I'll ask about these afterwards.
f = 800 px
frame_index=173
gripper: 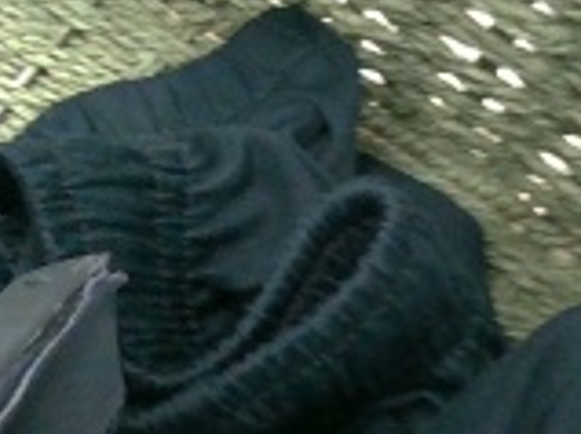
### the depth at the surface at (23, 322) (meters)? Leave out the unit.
0.081

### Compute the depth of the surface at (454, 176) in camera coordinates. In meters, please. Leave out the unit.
0.197

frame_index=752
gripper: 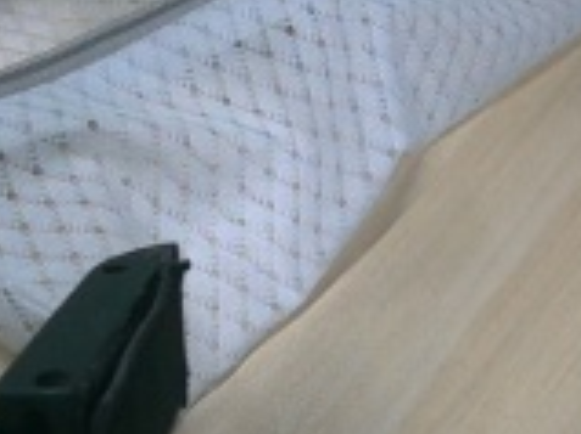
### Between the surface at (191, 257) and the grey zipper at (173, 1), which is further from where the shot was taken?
grey zipper at (173, 1)

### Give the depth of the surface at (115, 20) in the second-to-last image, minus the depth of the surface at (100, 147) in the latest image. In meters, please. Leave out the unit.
0.044

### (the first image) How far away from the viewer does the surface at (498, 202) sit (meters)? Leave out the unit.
0.194

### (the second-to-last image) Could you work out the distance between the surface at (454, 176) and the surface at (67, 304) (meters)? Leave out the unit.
0.131

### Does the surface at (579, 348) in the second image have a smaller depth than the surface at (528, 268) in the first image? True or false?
true

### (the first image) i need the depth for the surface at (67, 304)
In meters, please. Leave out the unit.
0.085

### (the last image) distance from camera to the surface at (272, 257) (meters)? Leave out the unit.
0.157

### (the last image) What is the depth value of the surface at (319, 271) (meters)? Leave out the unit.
0.157

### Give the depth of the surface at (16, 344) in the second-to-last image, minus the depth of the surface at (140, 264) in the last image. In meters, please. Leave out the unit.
-0.020

